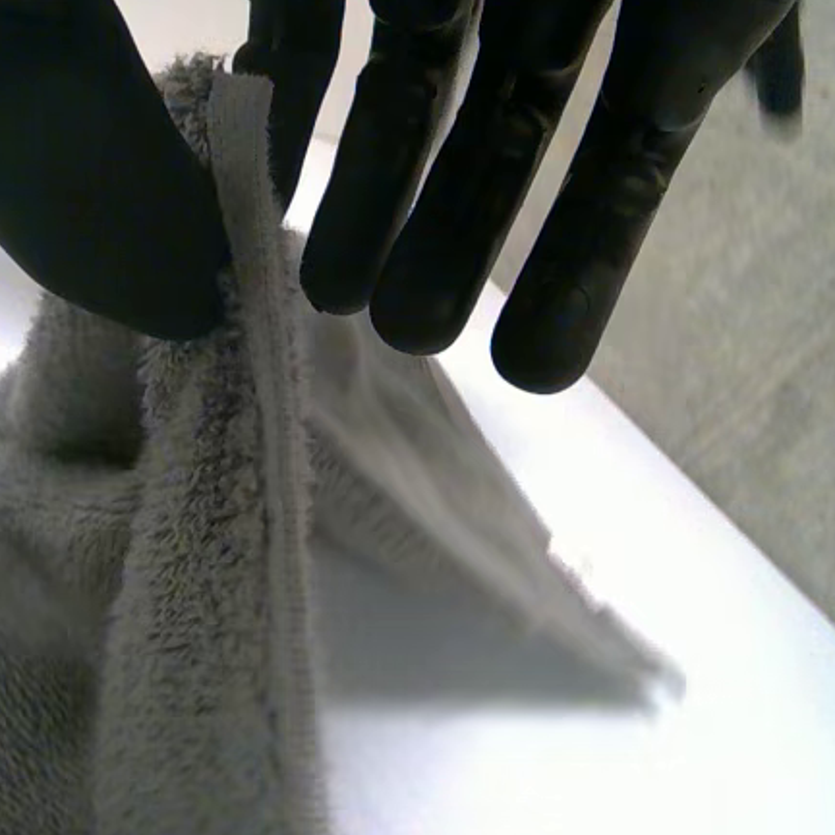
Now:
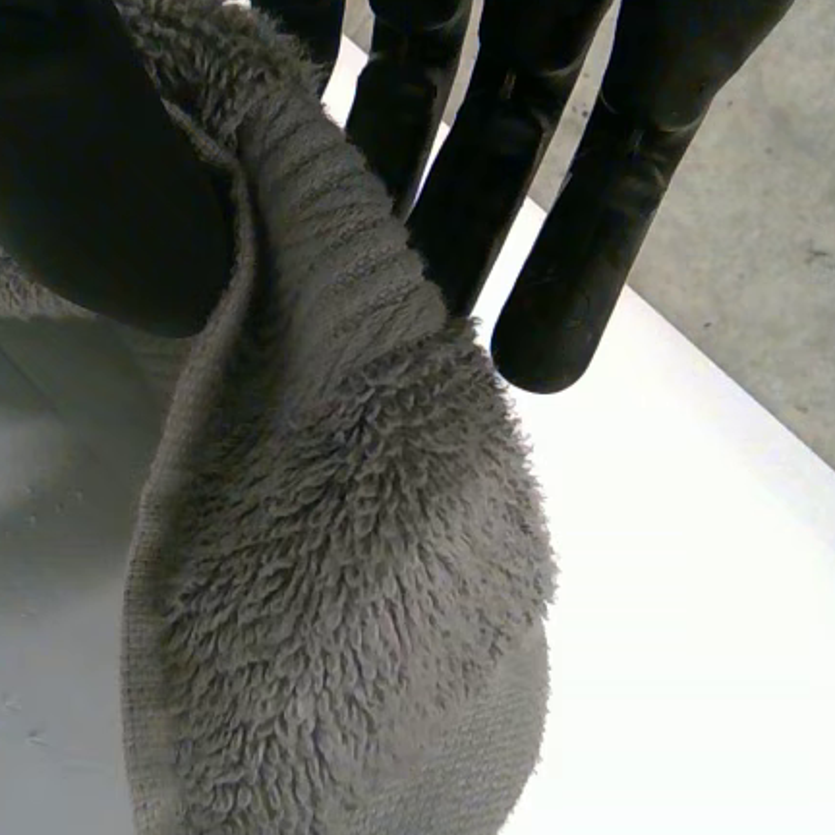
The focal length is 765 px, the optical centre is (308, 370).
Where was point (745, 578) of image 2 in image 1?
out of view
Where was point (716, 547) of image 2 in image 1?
out of view
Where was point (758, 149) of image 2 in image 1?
out of view
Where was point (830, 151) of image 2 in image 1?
out of view
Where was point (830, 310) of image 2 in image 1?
out of view
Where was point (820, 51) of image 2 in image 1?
out of view
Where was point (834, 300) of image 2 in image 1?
out of view
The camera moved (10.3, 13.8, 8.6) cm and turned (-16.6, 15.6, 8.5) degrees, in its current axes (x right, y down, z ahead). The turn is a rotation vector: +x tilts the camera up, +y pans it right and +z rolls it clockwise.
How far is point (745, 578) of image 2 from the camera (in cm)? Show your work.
Same point in image 1: out of view, so can't triangulate
Estimated depth ≈ 46.1 cm
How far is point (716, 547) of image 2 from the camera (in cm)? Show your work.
Same point in image 1: out of view, so can't triangulate
Estimated depth ≈ 46.5 cm
